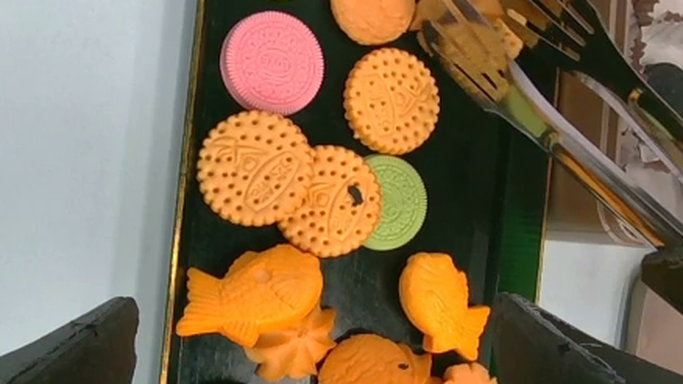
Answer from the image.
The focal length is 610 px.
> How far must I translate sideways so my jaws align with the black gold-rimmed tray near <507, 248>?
right by 3.9 in
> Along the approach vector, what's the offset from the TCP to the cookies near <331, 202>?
3.8 in
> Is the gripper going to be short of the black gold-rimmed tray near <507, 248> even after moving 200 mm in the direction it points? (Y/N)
N
